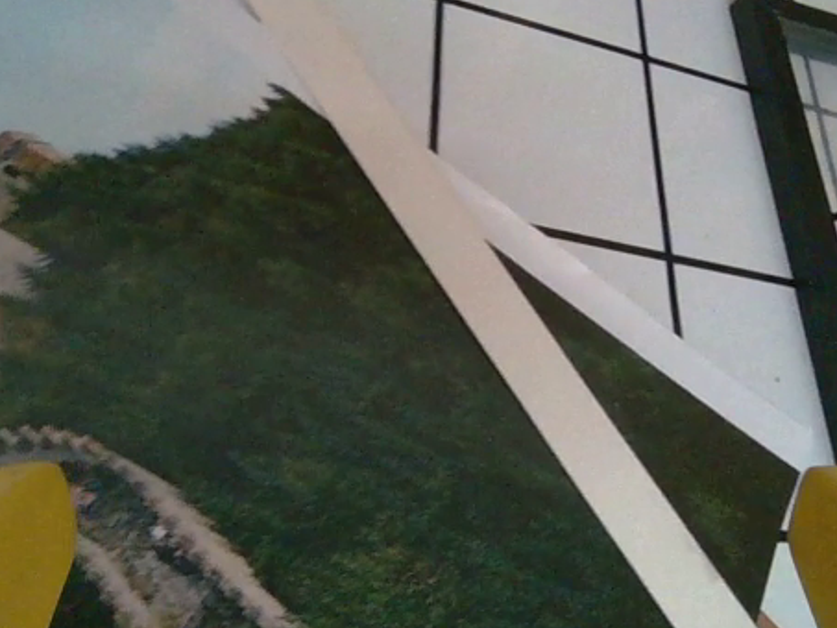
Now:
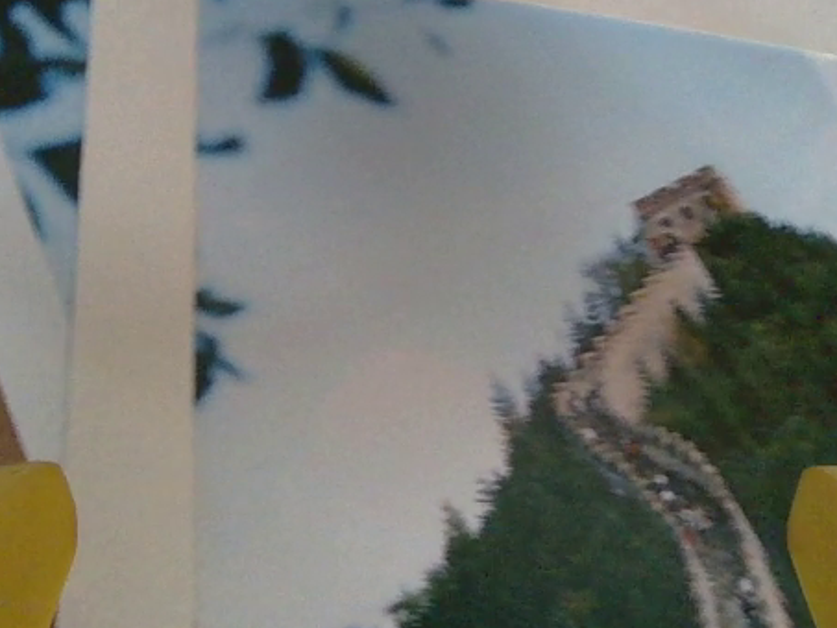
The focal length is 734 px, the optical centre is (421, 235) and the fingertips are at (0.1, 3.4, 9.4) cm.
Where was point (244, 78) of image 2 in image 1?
out of view
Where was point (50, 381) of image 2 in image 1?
out of view
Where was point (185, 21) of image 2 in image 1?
out of view
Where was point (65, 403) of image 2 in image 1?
out of view
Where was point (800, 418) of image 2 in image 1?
[191, 333]
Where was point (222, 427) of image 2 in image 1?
out of view
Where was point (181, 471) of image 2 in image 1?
out of view
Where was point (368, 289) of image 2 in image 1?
out of view
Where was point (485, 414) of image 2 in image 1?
out of view
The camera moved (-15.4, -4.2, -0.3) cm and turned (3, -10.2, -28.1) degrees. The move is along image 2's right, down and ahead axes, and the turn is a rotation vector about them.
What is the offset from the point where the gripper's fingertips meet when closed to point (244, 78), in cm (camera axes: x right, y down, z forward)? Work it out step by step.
Match in image 1: out of view, so can't triangulate
Estimated depth ≈ 19.0 cm
Right of the camera = (x − centre x) × depth ÷ focal length = (244 − 421) × 19.0 ÷ 734 = -4.6 cm
Down from the camera = (y − centre y) × depth ÷ focal length = (78 − 235) × 19.0 ÷ 734 = -4.1 cm
Offset = (right, down, depth) − fingertips = (-4.6, -4.1, 19.0) − (0.1, 3.4, 9.4) = (-4.7, -7.5, 9.6) cm
If I closed now, would that point be between the fingertips? no
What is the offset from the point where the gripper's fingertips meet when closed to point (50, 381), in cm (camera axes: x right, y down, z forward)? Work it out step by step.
Match in image 1: out of view, so can't triangulate
Estimated depth ≈ 15.4 cm
Right of the camera = (x − centre x) × depth ÷ focal length = (50 − 421) × 15.4 ÷ 734 = -7.8 cm
Down from the camera = (y − centre y) × depth ÷ focal length = (381 − 235) × 15.4 ÷ 734 = 3.1 cm
Offset = (right, down, depth) − fingertips = (-7.8, 3.1, 15.4) − (0.1, 3.4, 9.4) = (-7.9, -0.3, 6.0) cm
If I closed now, would that point be between the fingertips? no
